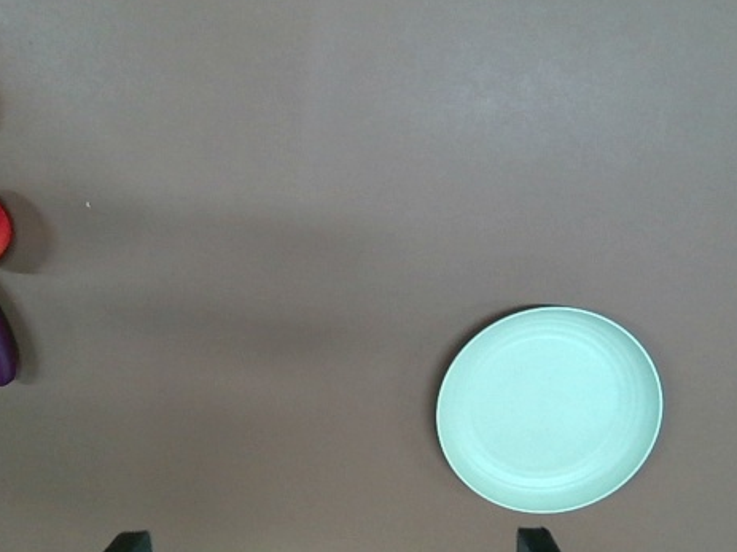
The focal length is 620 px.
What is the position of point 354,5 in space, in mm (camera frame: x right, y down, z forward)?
(-12, -240, 562)

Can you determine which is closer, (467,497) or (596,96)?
(596,96)

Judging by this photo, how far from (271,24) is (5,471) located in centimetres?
56.5

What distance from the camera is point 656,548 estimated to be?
2.137 feet

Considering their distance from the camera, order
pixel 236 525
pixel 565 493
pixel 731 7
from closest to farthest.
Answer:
pixel 731 7, pixel 565 493, pixel 236 525

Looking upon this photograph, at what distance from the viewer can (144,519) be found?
2.251 ft

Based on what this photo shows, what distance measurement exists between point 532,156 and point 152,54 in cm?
36.4

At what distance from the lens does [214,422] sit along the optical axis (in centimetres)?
65.5

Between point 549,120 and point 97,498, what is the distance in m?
0.63

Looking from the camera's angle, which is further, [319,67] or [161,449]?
[161,449]

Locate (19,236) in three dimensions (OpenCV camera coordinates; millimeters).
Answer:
(-353, -40, 628)

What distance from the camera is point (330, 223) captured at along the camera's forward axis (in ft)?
1.98

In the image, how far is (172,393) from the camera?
652 mm

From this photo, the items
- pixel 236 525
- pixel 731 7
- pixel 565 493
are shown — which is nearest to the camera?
pixel 731 7

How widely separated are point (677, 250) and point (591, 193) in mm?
102

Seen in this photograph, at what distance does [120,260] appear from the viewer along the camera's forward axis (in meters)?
0.62

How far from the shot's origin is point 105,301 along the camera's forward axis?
0.64 meters

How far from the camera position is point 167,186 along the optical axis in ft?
1.99

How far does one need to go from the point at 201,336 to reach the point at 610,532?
1.604ft

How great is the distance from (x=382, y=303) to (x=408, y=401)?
109 mm

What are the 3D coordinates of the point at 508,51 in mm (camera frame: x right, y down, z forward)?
(125, -200, 561)

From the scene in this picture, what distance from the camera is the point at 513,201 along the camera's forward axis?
0.59 metres
